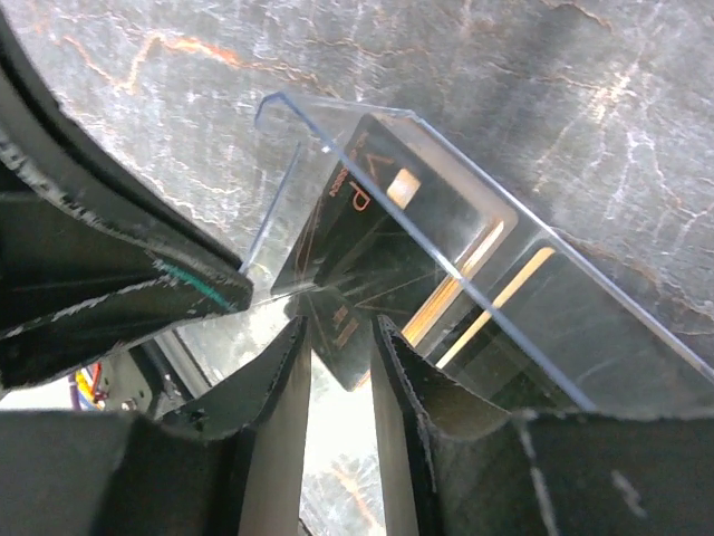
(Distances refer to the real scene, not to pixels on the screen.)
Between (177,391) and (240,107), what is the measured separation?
189mm

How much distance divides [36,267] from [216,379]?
174 millimetres

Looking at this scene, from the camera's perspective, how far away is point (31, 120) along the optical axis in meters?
0.10

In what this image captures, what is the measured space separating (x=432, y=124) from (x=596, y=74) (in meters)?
0.05

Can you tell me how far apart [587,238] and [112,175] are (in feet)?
0.45

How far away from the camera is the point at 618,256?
13.7 centimetres

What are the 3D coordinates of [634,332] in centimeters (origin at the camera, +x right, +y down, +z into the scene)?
(7.7, 1.8, 13.5)

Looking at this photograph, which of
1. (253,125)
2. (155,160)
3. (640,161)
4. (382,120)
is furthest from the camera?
(155,160)

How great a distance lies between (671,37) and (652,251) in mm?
54

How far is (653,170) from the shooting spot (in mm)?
128

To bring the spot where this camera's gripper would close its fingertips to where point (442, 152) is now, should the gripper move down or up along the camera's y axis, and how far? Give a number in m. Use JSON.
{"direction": "up", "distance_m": 0.056}

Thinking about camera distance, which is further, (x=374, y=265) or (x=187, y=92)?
(x=187, y=92)

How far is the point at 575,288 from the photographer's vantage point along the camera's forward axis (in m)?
0.14

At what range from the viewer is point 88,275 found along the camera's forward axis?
0.425 ft

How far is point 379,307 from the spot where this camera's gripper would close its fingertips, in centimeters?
2.8

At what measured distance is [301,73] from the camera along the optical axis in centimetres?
19.8

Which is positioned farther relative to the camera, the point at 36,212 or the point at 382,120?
the point at 382,120

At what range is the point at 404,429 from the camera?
0.07 meters

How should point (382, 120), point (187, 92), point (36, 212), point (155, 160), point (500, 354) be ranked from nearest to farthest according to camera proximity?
1. point (36, 212)
2. point (500, 354)
3. point (382, 120)
4. point (187, 92)
5. point (155, 160)

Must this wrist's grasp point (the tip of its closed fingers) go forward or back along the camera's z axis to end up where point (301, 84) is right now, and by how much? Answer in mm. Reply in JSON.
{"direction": "forward", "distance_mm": 50}

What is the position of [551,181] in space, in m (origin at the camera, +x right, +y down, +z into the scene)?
(0.058, -0.026, 0.144)

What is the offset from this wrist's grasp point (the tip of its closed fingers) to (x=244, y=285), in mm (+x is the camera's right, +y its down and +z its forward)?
(-33, -12, 14)

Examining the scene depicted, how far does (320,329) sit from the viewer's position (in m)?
0.19

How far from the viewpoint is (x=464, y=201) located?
150 mm

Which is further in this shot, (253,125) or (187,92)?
(187,92)

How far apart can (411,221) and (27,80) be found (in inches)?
4.23

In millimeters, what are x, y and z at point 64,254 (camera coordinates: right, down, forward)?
(-75, -4, 121)
